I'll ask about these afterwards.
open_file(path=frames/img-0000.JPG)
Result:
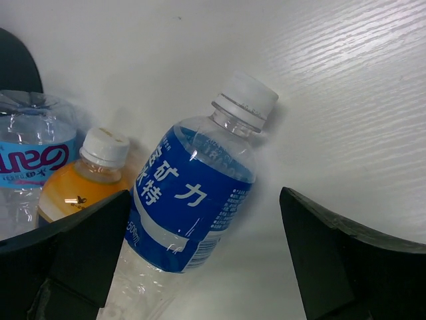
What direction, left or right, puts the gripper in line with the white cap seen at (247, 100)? right
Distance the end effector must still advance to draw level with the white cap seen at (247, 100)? 3.3 centimetres
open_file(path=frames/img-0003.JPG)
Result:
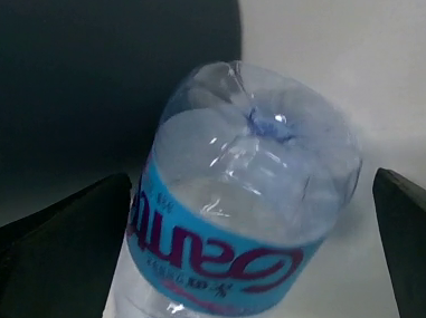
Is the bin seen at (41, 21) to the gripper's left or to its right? left
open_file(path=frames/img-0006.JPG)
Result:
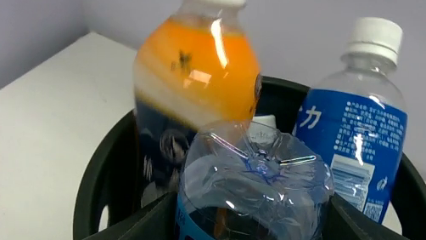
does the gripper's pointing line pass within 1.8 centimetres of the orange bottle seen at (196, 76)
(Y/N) N
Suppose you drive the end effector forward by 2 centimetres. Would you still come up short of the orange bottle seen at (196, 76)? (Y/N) Y
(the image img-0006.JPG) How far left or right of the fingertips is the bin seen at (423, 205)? right: 10.3 centimetres
